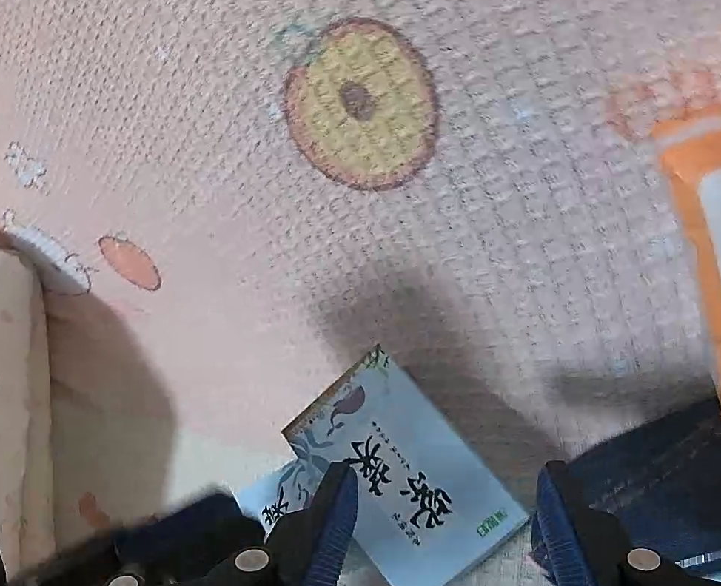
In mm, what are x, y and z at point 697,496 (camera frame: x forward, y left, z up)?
(99, -101, -60)

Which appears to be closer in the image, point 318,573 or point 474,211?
point 318,573

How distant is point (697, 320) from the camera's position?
0.422ft

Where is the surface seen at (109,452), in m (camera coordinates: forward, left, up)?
(0.424, 0.284, -0.160)

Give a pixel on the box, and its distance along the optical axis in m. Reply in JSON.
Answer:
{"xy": [411, 482], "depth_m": 0.146}

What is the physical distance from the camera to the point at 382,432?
0.15 meters

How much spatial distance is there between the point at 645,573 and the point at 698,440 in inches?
3.03

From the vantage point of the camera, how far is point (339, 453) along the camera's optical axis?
154 millimetres

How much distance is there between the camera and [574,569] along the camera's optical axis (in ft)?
0.23

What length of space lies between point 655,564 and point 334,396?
4.74 inches

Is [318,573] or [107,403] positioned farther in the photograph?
[107,403]

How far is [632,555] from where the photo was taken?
0.06 metres

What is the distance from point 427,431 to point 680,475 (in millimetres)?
88

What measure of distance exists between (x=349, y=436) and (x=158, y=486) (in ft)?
1.12

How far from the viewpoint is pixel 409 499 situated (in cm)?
14.4

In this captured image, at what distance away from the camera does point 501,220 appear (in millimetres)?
144

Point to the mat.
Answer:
(218, 38)

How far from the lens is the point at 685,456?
0.11m
